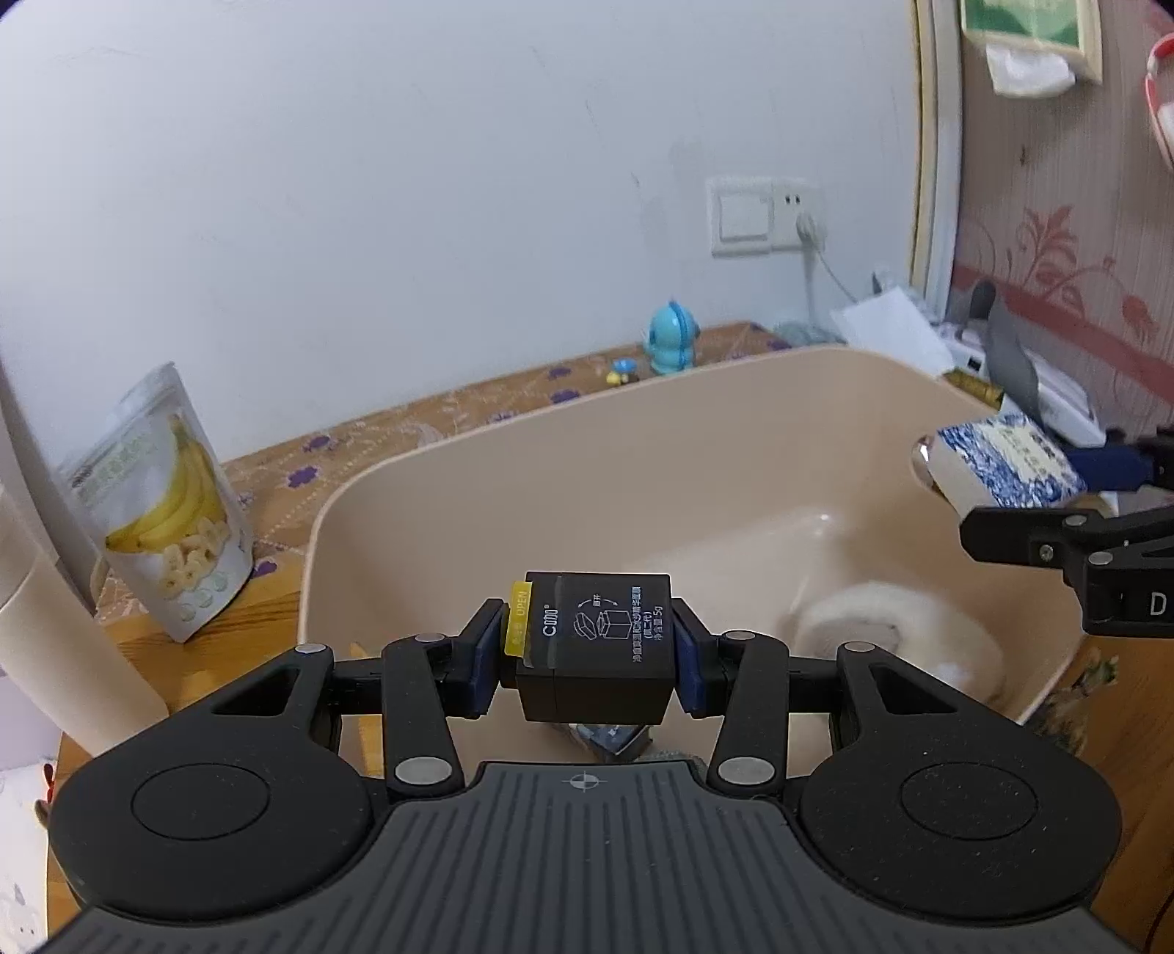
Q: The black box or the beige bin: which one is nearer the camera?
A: the black box
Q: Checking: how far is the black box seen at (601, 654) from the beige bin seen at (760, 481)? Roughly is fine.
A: 0.21 meters
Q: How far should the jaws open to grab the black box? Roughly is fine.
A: 0.03 meters
